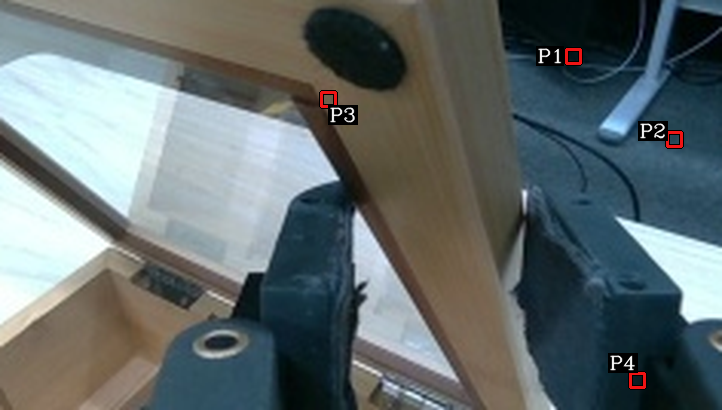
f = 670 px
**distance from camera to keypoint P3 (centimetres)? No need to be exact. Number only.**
8

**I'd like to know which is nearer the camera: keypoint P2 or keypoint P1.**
keypoint P2

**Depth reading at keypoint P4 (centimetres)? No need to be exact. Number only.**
7

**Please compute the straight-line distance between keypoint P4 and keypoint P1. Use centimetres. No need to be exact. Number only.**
227

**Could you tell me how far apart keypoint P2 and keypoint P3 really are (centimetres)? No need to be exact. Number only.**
194

